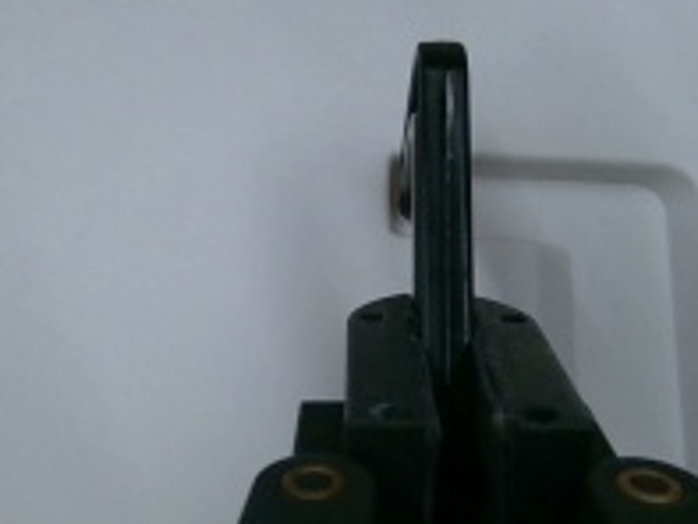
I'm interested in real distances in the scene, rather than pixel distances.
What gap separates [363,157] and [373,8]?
0.037 metres

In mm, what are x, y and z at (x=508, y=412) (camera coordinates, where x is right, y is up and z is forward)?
(15, -15, 74)

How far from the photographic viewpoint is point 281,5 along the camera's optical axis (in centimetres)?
15.5

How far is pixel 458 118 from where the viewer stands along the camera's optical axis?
3.86 inches

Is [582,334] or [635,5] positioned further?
[635,5]

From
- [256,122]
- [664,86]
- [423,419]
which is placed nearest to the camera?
[423,419]

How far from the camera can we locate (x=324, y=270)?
130mm

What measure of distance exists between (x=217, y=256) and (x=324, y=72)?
0.144 feet

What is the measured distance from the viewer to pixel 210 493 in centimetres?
11.4

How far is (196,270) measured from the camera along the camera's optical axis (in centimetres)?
12.8

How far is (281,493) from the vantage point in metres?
0.068

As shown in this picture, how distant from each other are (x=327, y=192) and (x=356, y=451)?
0.070 metres

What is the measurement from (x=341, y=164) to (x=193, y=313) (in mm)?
39

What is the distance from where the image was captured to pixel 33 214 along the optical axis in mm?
128

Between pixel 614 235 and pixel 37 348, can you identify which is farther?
pixel 614 235

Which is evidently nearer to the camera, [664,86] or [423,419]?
[423,419]

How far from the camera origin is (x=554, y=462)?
71 millimetres

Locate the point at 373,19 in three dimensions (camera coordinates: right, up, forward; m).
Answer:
(0.005, 0.049, 0.157)

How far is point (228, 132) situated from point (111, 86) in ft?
0.075

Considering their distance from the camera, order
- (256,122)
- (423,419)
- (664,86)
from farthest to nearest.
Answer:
(664,86) → (256,122) → (423,419)

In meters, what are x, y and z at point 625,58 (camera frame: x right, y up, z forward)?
(0.059, 0.043, 0.165)

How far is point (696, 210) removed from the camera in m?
0.156

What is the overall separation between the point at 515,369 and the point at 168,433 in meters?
0.058
